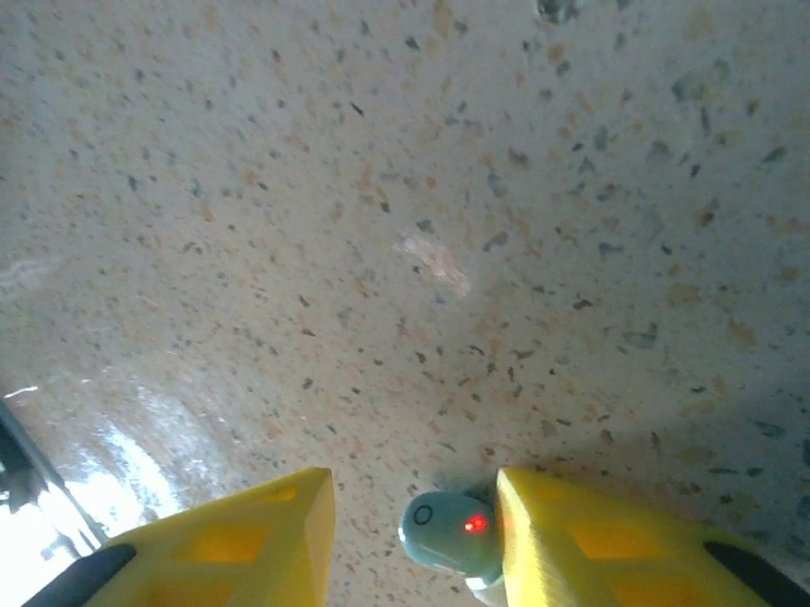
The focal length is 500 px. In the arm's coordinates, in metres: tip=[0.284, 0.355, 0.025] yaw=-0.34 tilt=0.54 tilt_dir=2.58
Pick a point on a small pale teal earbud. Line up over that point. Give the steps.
Small pale teal earbud: pixel (448, 530)
Where the gripper would land: (447, 452)
Error right in the image ≈ 0.005 m
Error up in the image ≈ -0.011 m
Image right, in the arm's axes = (cos(yaw), sin(yaw)) = (cos(-0.34), sin(-0.34)) = (0.943, -0.333)
Image up, in the arm's axes = (-sin(yaw), cos(yaw)) = (0.333, 0.943)
Move = error right · image right + error up · image up = 0.005 · (0.943, -0.333) + (-0.011) · (0.333, 0.943) = (0.001, -0.012) m
Target = tip + move = (0.284, 0.355) + (0.001, -0.012) = (0.285, 0.343) m
Length of the move = √(0.001² + (-0.012)²) = 0.012 m
Lined up before the move (within 0.02 m)? 0.012 < 0.02, so yes
